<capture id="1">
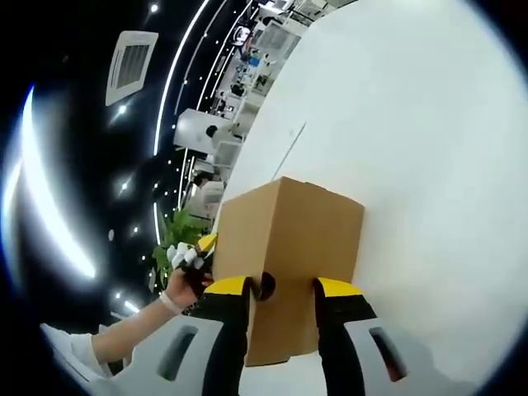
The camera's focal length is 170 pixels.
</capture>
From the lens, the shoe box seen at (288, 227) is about 114 mm away.
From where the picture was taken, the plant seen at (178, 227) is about 679 mm away.
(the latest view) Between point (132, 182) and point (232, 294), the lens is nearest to point (232, 294).
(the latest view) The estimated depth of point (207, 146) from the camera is 5276 mm.
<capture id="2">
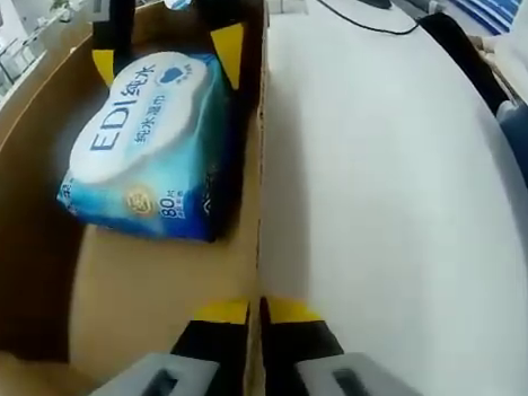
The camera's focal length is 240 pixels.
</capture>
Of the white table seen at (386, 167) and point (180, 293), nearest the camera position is point (180, 293).
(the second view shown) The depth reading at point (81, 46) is 121 mm.
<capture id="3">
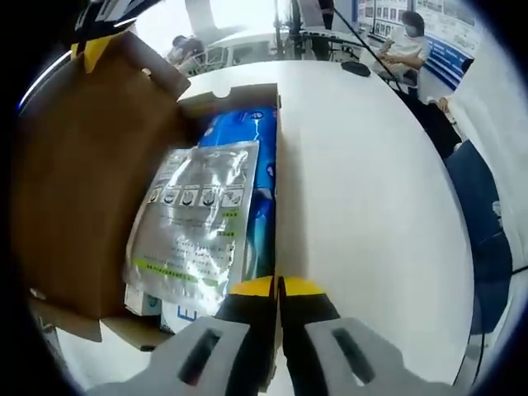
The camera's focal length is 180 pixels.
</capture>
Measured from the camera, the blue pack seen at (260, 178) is 156 mm away.
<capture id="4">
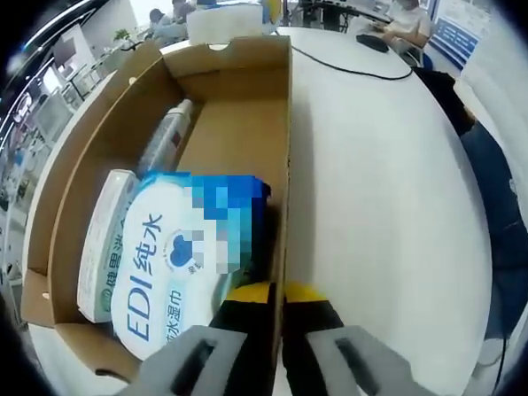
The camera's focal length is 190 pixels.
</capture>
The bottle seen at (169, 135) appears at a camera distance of 168 mm.
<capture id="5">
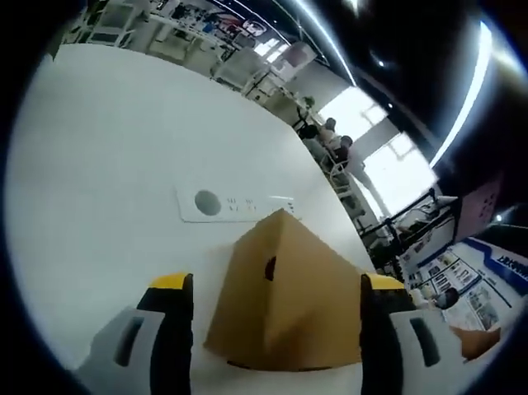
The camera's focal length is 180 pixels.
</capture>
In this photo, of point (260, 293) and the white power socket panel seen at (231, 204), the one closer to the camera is point (260, 293).
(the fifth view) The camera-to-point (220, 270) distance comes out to 192 mm.
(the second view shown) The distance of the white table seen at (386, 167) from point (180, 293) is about 165 mm.
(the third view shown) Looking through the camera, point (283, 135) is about 260 mm away.
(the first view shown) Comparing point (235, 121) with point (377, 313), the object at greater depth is point (235, 121).
